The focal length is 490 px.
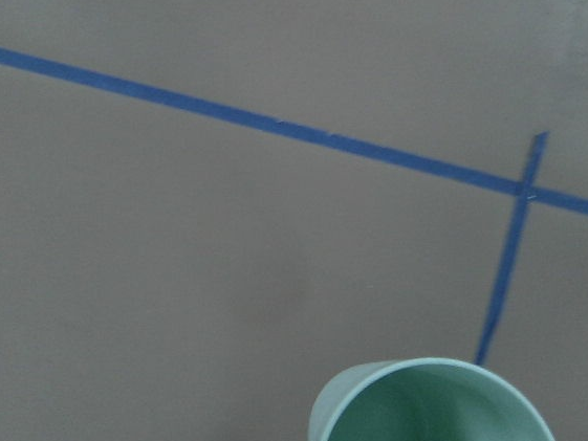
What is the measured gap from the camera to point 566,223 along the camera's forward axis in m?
0.319

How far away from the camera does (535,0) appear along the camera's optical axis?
0.325m

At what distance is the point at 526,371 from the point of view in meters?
0.313

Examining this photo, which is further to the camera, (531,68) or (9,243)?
(531,68)

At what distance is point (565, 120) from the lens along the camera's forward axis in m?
0.322

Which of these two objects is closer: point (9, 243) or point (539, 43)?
point (9, 243)

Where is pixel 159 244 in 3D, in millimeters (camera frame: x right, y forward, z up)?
(-84, 303, -15)

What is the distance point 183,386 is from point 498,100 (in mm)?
271

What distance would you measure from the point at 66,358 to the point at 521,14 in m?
0.366

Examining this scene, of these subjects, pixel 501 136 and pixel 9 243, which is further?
pixel 501 136

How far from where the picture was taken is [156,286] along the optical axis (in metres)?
0.302

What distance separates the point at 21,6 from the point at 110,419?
0.266 metres

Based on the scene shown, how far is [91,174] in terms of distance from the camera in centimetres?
30.3

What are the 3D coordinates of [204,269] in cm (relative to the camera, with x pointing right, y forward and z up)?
(-5.6, 30.4, -3.1)

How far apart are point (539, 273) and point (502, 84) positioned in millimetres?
125

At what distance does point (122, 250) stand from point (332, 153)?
14.6 centimetres

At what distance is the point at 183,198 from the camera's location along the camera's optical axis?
30.5cm

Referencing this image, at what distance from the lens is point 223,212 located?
0.306 m

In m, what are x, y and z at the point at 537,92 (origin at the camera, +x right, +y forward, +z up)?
(0.159, 0.322, 0.084)

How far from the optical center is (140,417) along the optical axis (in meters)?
0.297

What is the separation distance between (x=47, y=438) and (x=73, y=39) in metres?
0.250
